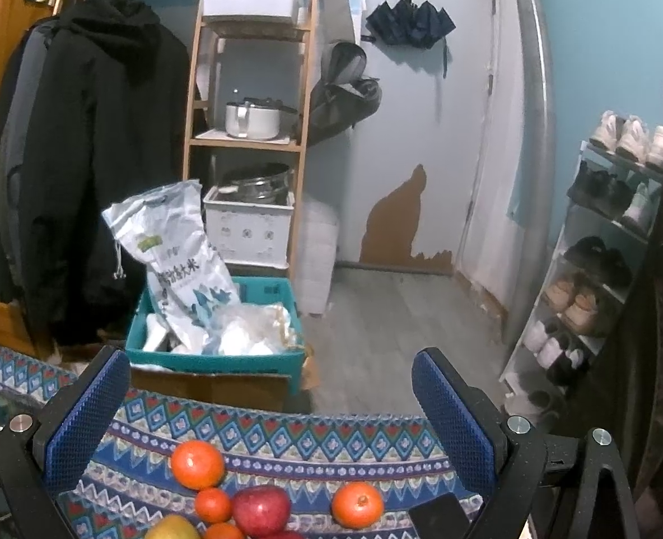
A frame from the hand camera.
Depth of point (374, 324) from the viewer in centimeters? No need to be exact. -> 140 centimeters
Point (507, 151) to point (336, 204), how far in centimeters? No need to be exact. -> 99 centimeters
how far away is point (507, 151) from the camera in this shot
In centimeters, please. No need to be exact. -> 149 centimeters
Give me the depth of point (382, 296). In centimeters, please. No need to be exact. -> 161 centimeters
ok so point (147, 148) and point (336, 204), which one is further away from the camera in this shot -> Point (336, 204)
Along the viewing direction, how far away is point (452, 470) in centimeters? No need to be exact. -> 42 centimeters
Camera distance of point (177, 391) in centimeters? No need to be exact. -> 61 centimeters
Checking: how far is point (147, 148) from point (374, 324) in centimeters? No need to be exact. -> 106 centimeters
